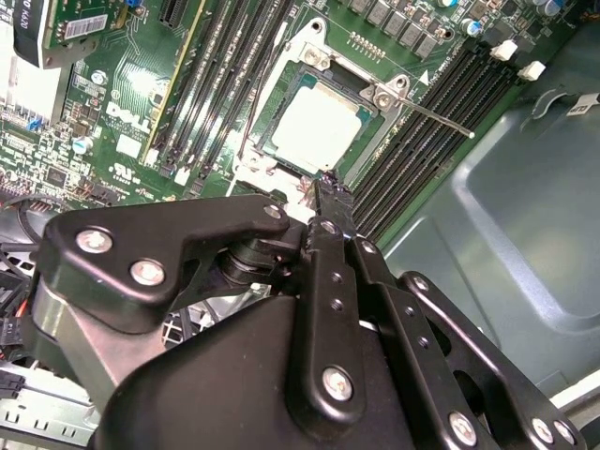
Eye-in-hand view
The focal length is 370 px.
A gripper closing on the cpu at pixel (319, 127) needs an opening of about 4.3 cm.
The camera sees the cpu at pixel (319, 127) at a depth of 21.4 cm.
